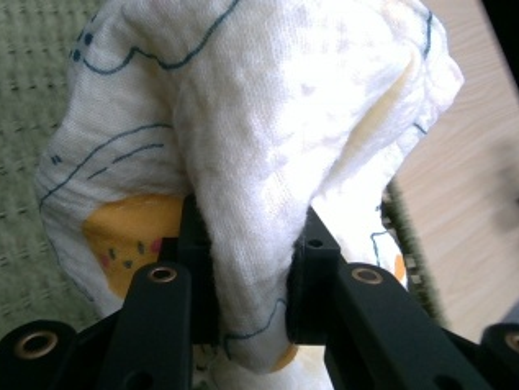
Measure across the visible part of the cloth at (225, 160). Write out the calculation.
True span ≈ 9.5 cm
Endpoints: (66, 115), (379, 205)
Span in the image = √((379 - 66)² + (205 - 115)²) = 326 px
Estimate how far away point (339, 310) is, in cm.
7.1
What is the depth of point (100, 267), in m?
0.109
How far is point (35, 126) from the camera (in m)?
0.220
